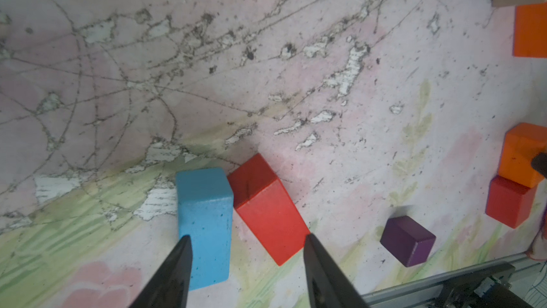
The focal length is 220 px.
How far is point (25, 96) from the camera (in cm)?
9.6
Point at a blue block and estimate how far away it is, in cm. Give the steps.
Pixel: (204, 189)
Edges: (179, 230), (231, 227)
Apparent size = sqrt((231 - 179)^2 + (230 - 227)^2) = 52 px
True size ≈ 2.7 cm
Depth = focal length * true size / apparent size = 220 * 2.7 / 52 = 11.4 cm
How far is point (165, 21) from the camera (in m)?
0.105
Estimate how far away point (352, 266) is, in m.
0.227
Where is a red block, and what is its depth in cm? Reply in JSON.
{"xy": [264, 205], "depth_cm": 12.1}
